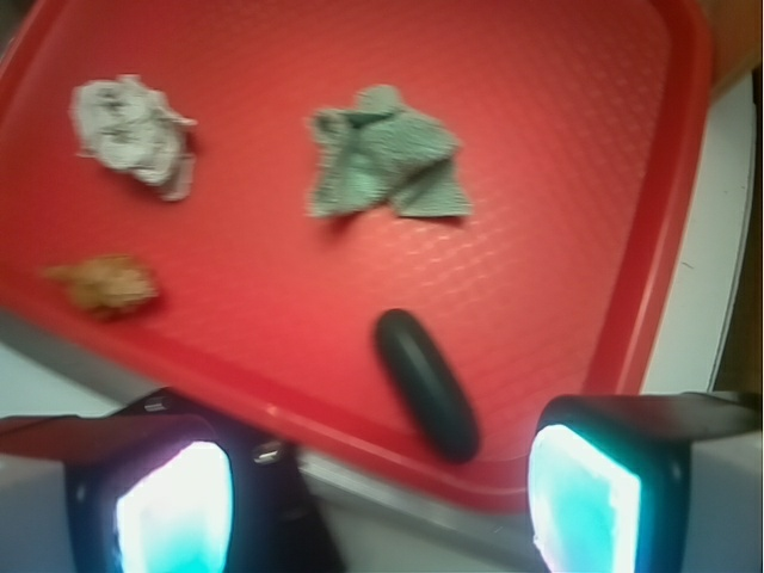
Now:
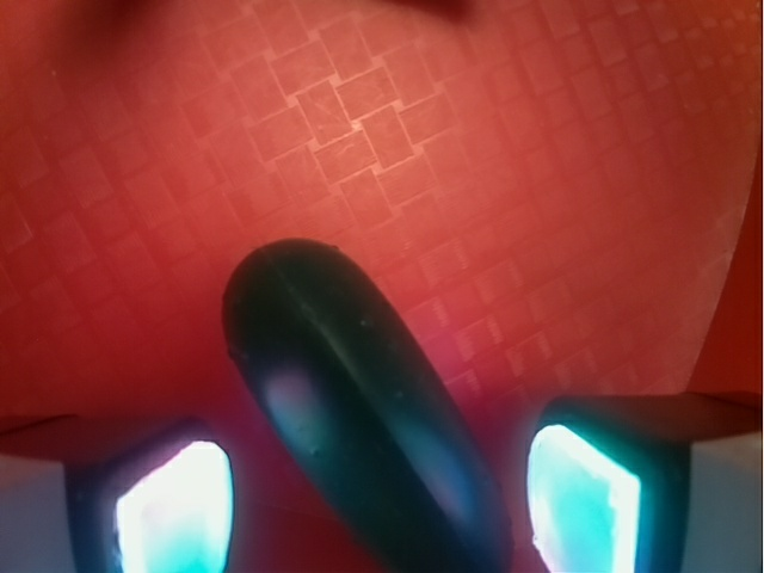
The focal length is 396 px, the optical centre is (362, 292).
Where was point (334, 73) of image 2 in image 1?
[402, 249]
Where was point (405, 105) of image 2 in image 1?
[430, 259]
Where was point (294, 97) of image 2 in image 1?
[387, 259]
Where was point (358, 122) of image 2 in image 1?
[412, 266]
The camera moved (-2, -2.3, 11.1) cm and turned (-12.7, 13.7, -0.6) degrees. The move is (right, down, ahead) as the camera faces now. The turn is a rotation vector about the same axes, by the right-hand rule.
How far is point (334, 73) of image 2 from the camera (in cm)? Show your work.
In image 1: (402, 249)
Lens distortion: small
Corrected for the turn = (402, 249) rotated by (12.7, -13.7, 0.6) degrees = (307, 156)
Shift in y = 156 - 73 = 83 px
Pixels from centre = 156 - 292 = -136 px
Depth = (focal length * move down - pixels from centre * move ahead) / shift = (396 * (-2.3) - (-136) * 11.1) / 83 = (-910.8 - (-1509.6)) / 83 = 598.8 / 83 = 7.2 cm
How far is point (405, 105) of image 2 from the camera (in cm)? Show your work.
In image 1: (430, 259)
Lens distortion: small
Corrected for the turn = (430, 259) rotated by (12.7, -13.7, 0.6) degrees = (336, 168)
Shift in x = 336 - 405 = -69 px
Pixels from centre = 336 - 362 = -26 px
Depth = (focal length * move right - pixels from centre * move ahead) / shift = (396 * (-2) - (-26) * 11.1) / (-69) = (-792 - (-288.6)) / (-69) = -503.4 / (-69) = 7.3 cm
